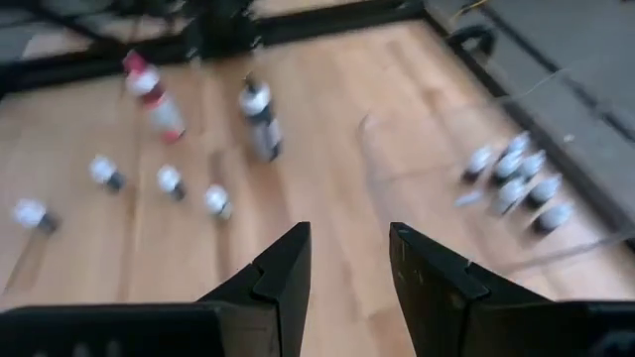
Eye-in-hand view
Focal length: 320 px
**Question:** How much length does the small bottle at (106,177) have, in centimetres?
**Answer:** 4.5

